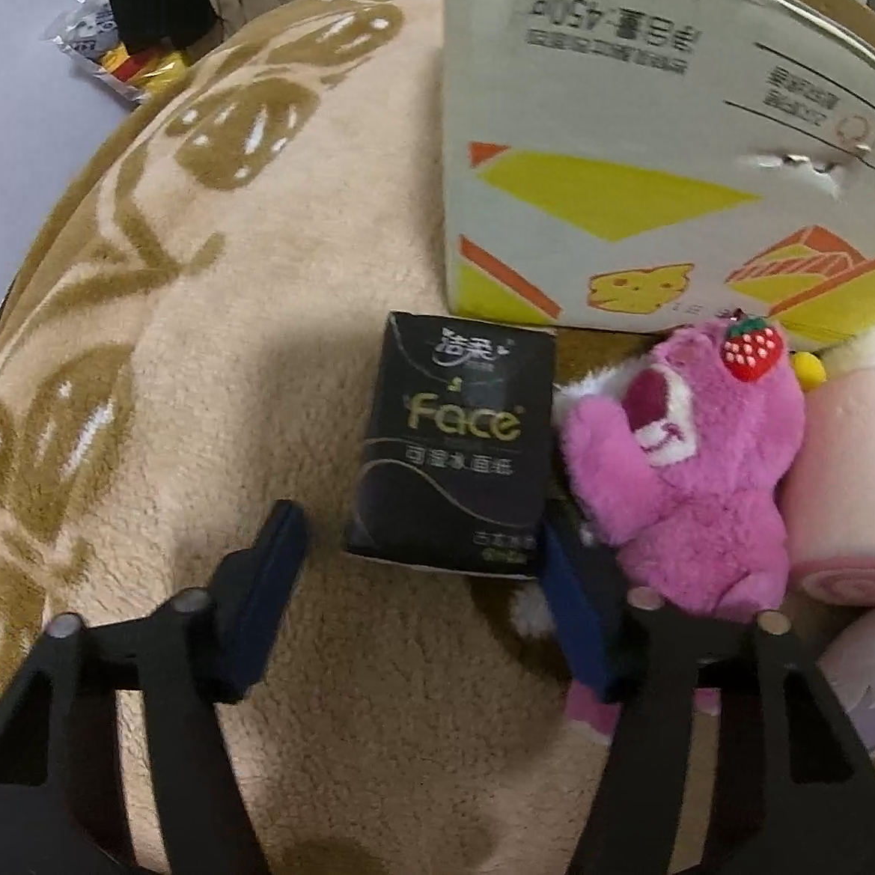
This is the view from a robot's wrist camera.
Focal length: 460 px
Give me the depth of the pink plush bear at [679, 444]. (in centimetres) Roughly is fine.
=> 10 cm
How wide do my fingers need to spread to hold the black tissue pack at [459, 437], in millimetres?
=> 44 mm
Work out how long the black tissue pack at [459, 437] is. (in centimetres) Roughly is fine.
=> 6 cm
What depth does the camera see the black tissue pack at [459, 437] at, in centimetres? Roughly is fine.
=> 11 cm
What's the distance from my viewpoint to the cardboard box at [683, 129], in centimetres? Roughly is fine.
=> 6 cm
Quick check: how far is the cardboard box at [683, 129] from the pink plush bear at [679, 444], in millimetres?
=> 69 mm
